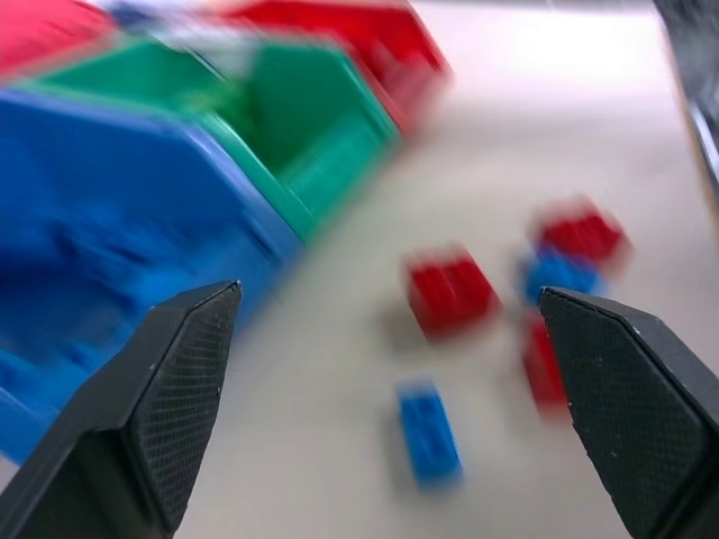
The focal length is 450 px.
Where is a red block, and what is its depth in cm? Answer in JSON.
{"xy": [453, 297], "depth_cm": 19.9}
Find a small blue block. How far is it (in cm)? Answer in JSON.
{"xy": [553, 268], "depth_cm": 20.7}
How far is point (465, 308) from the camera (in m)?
0.197
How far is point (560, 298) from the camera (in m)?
0.093
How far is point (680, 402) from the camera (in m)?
0.060
